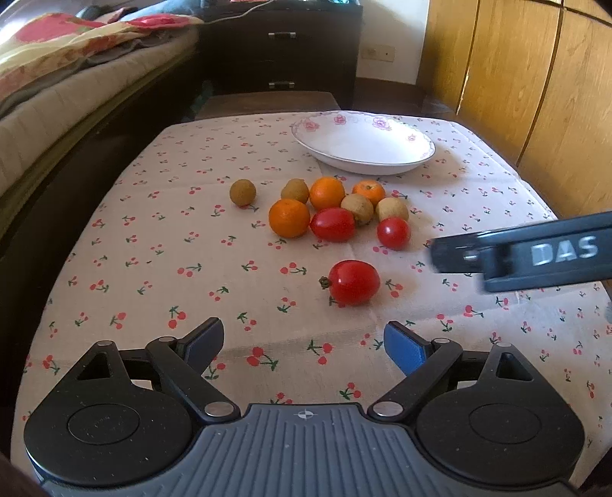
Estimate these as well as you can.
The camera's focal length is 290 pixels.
Looking at the surface at (363, 446) and the surface at (269, 269), what sits nearer the lens is the surface at (363, 446).
Looking through the camera, the surface at (388, 431) is about 5.2 cm away.
Along the depth axis, the surface at (465, 141) lies beyond the surface at (313, 385) by 27.1 cm.
In the real scene, the surface at (89, 237) and the surface at (363, 446) are separated by 29.9 cm, point to point.
In this image, the depth of the surface at (89, 237) is roughly 22.9 cm.
